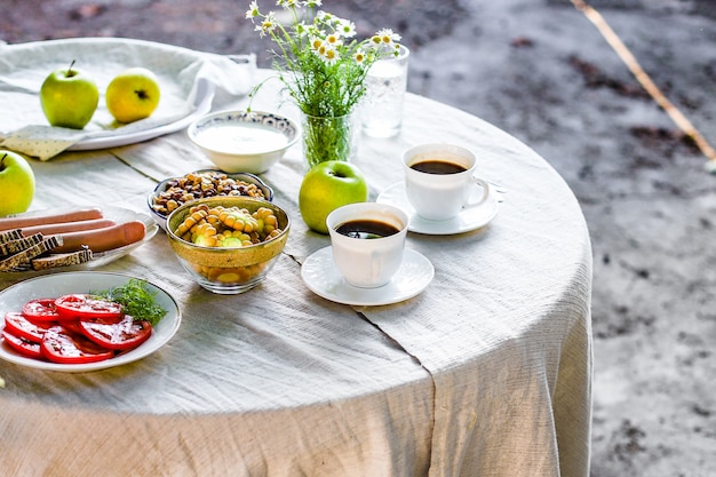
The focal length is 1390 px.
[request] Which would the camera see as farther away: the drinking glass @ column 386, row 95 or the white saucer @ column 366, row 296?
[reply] The drinking glass
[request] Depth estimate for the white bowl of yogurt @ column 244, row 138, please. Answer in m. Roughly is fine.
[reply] 1.9 m
